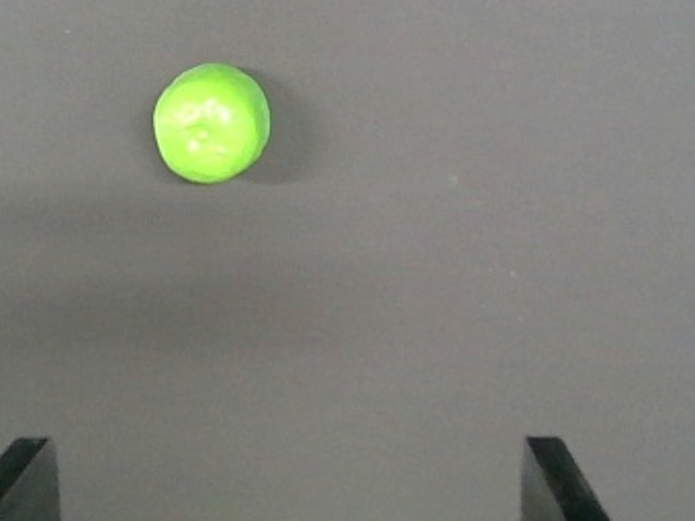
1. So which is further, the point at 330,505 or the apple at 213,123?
The point at 330,505.
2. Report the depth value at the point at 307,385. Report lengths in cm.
About 62.8 cm.
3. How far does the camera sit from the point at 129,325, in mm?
About 609 mm.
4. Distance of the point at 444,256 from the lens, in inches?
About 23.3 in.
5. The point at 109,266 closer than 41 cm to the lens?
No.
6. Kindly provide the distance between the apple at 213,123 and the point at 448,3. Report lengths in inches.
About 7.2 in.
